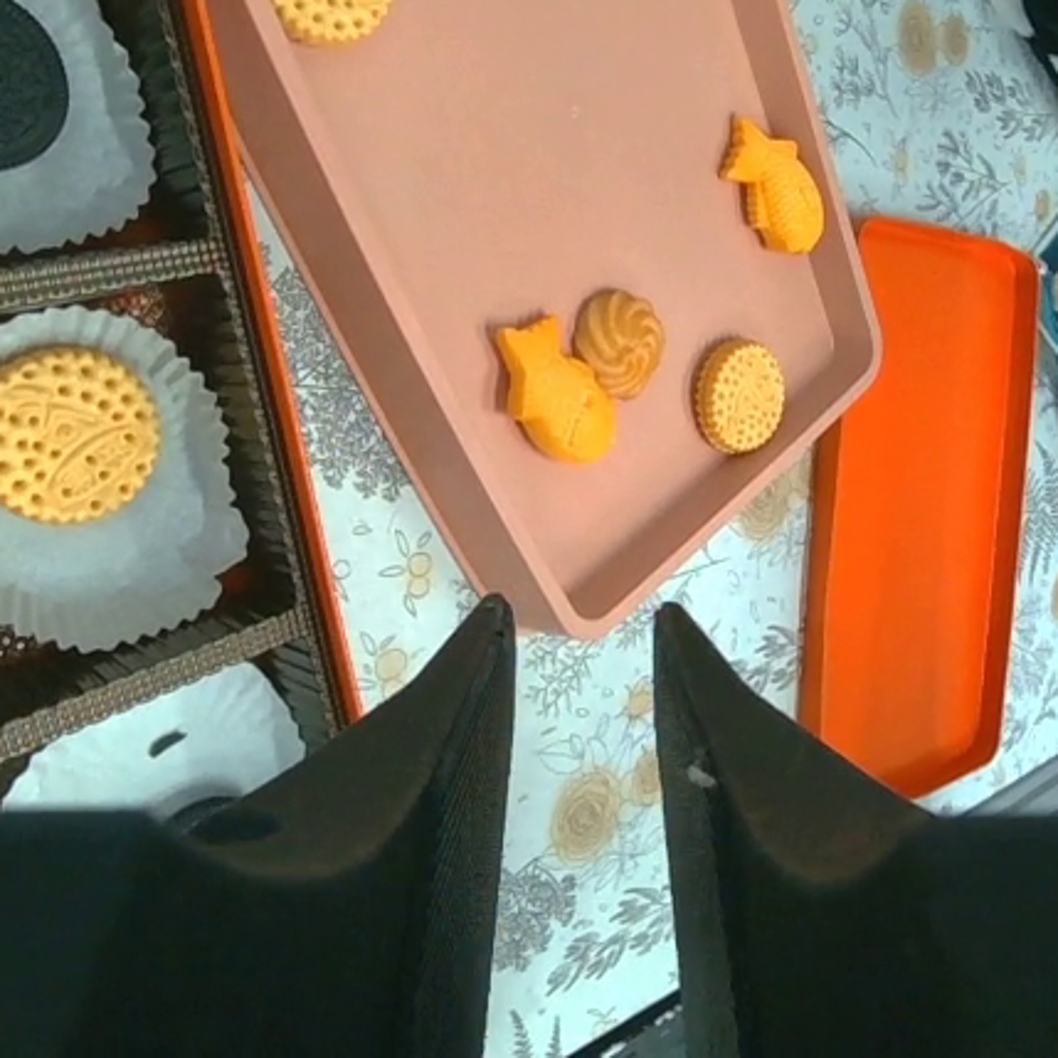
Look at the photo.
Prompt: Which vertical edge of the picture, left or right, is nearest to the fish-shaped cookie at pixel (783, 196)?
Response: right

Prompt: If I flick the fish-shaped cookie sideways toward whichever left-or-right border of the image is farthest, does it go right or left?
Response: left

